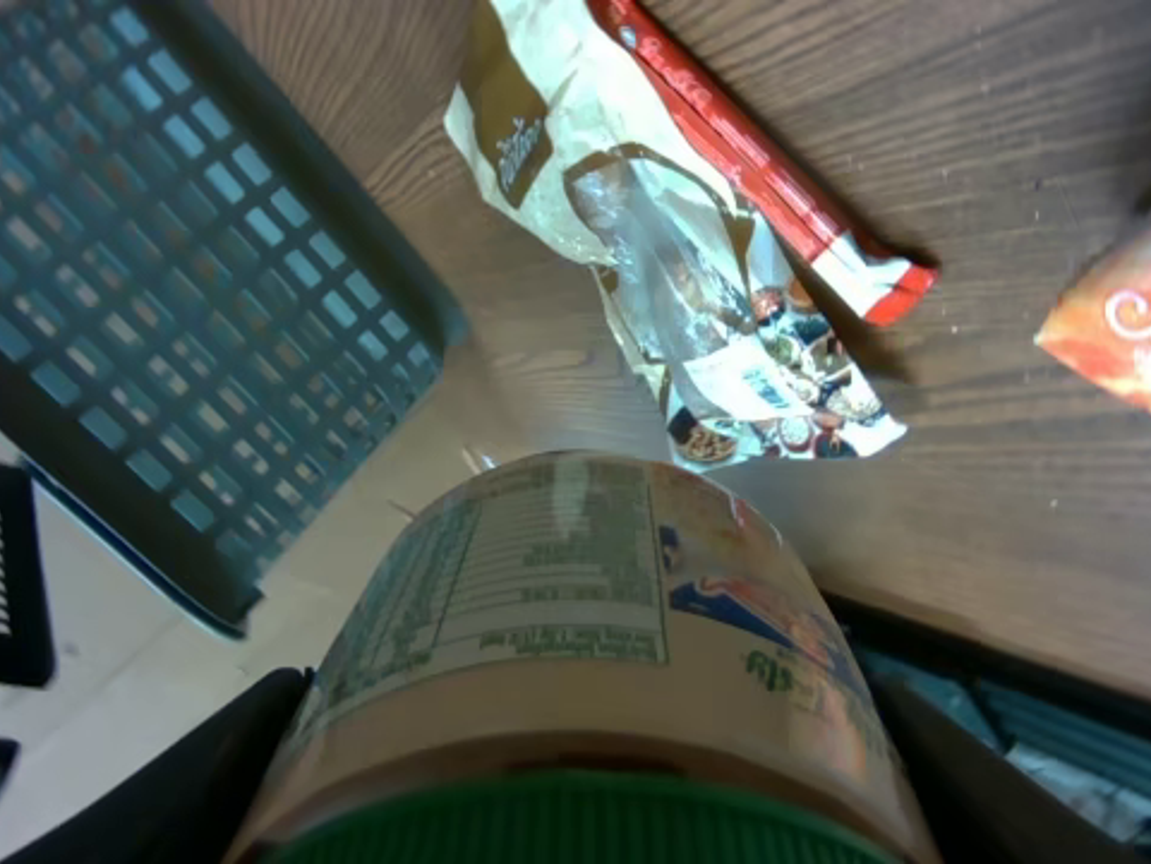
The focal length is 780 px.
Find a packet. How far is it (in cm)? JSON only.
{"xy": [622, 159], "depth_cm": 28.9}
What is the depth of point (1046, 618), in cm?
33.6
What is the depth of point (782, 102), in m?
0.240
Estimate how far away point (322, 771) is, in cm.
6.3
